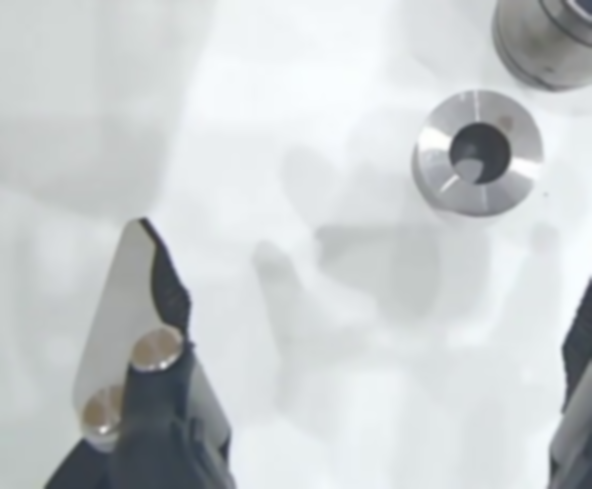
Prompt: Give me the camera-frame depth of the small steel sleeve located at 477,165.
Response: 14.7 cm

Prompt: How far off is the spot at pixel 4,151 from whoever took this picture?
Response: 22.8 cm

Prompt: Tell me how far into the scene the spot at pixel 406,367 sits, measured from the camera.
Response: 20.2 cm

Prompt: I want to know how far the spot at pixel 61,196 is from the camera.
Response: 22.5 cm

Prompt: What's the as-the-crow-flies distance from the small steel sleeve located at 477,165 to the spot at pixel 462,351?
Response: 8.4 cm

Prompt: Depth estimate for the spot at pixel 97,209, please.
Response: 22.3 cm

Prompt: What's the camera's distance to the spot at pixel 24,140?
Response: 22.6 cm

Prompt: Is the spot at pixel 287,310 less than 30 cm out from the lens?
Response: yes

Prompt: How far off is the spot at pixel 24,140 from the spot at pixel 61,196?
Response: 2.7 cm

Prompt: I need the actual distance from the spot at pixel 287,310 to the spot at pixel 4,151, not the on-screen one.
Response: 13.0 cm

